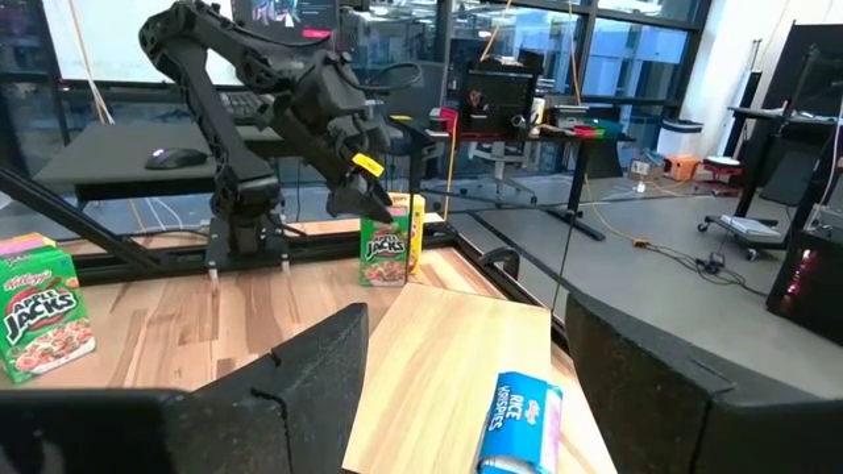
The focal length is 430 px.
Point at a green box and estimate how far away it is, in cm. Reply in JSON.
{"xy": [45, 328], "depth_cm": 44.3}
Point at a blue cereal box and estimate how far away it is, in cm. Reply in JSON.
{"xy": [522, 429], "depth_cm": 20.4}
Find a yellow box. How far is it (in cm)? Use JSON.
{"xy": [399, 198], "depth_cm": 67.3}
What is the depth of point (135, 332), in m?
0.525
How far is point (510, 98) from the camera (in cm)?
255.0
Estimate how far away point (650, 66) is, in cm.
471.2
